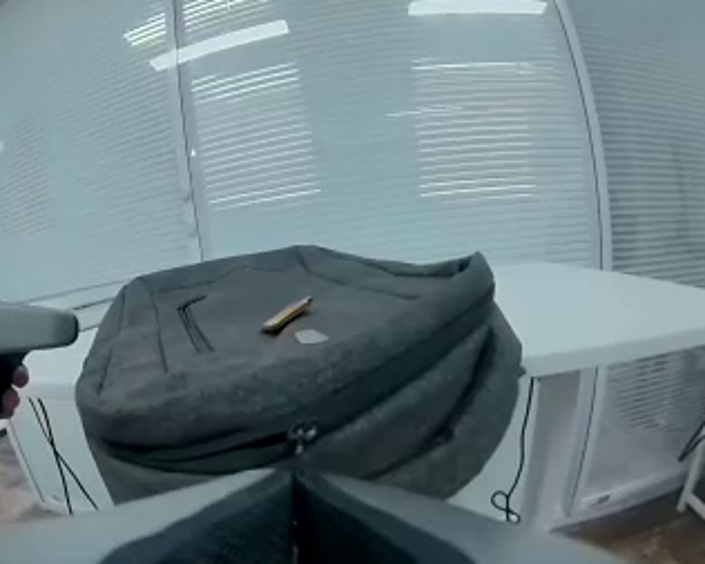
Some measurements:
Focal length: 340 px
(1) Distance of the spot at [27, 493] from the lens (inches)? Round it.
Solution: Roughly 38 in.
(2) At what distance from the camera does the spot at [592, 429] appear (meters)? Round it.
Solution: The camera is 0.91 m from the spot at [592, 429].
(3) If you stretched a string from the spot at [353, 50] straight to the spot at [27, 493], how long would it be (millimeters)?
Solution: I get 2238 mm.
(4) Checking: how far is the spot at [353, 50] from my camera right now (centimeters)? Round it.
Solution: It's about 80 cm away.
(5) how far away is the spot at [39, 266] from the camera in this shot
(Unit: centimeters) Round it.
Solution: Estimated at 87 cm.
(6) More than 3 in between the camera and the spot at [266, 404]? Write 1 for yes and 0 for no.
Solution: 1
